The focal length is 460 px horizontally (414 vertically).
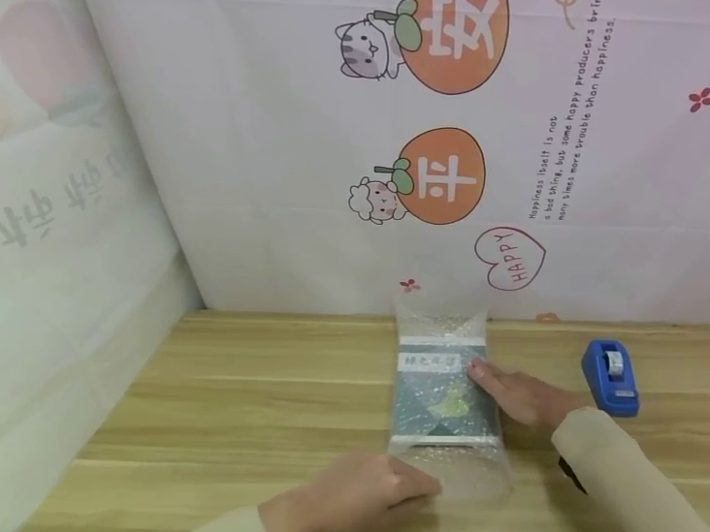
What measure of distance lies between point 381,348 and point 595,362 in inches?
12.91

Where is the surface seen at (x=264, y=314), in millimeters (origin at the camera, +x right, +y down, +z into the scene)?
(-158, 95, 872)

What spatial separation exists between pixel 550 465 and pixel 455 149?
46.3 centimetres

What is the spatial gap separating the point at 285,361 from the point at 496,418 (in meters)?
0.33

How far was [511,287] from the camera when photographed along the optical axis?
2.406 ft

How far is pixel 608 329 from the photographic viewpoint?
30.21 inches

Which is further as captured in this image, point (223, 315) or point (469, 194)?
point (223, 315)

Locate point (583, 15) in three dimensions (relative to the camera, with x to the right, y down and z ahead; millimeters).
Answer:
(254, -313, 469)

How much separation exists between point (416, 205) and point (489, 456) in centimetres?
38.2

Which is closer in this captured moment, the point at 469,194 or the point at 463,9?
the point at 463,9

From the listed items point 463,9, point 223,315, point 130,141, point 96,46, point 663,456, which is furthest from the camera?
point 223,315

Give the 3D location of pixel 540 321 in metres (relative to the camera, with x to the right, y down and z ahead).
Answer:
(0.326, 0.110, 0.784)

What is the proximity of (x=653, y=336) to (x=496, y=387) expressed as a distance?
389mm

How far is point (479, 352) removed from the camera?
715 millimetres

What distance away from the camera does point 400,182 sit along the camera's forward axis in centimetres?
64.5

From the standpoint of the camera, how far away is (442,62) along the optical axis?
0.53 m

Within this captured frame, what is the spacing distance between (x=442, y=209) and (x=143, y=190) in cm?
43.9

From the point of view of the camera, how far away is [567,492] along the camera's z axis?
1.711ft

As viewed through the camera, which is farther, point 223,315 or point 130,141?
point 223,315

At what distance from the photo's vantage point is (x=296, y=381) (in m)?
0.70

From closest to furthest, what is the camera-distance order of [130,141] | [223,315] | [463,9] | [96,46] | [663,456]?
[463,9] < [663,456] < [96,46] < [130,141] < [223,315]

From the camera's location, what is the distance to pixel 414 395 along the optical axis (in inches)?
25.86

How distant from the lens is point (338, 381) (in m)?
0.70
